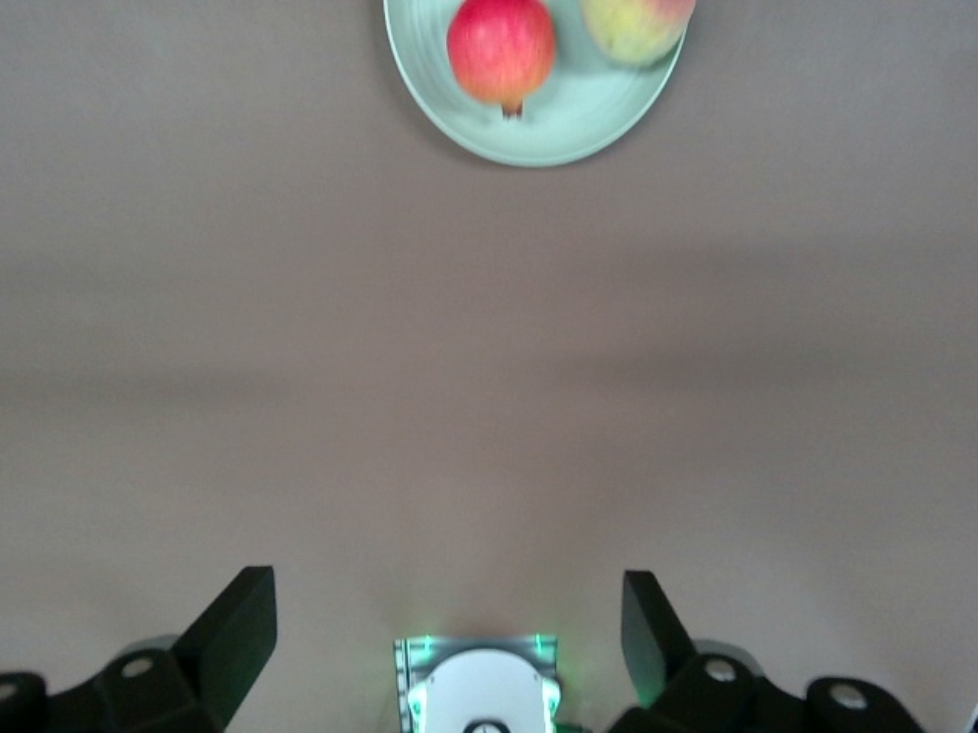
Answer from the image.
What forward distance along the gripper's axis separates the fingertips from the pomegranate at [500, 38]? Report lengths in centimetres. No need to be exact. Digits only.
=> 26
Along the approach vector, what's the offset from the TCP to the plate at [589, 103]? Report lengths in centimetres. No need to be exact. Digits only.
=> 33
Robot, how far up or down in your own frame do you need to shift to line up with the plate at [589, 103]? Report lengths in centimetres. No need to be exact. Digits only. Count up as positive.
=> 23
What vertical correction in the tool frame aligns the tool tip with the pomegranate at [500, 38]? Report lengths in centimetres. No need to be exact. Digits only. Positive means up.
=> 25
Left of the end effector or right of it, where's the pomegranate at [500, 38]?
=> right
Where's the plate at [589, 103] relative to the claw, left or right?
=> right
